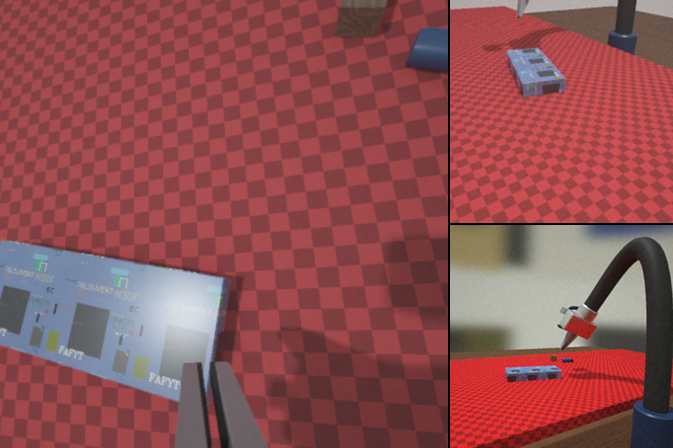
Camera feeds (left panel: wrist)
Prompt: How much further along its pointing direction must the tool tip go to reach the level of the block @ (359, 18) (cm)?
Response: 13.6cm.

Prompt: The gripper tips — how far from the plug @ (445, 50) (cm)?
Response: 22.8cm.

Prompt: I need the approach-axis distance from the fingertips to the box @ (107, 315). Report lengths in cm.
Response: 8.7cm.

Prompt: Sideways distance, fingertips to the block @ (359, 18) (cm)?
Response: Right by 11.3cm.

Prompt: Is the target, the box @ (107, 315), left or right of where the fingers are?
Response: Left.

